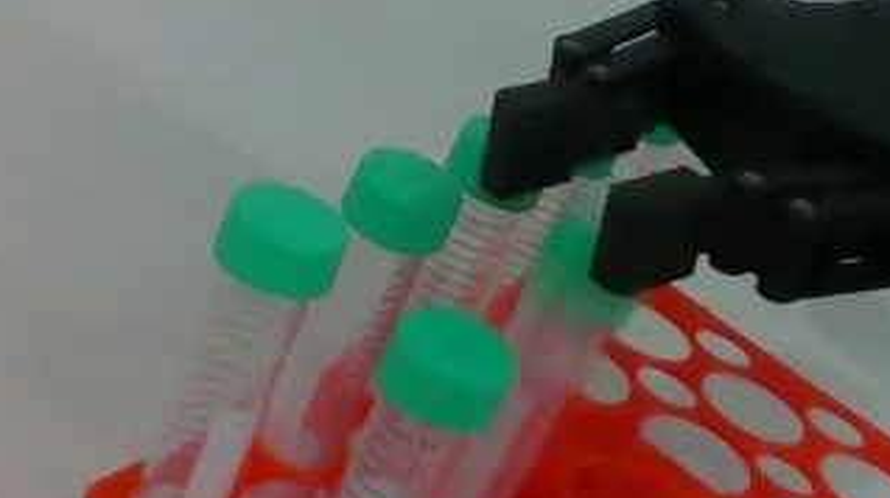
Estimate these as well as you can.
Measured across, the green cap at pixel (281, 236) comes to 2.0 centimetres.
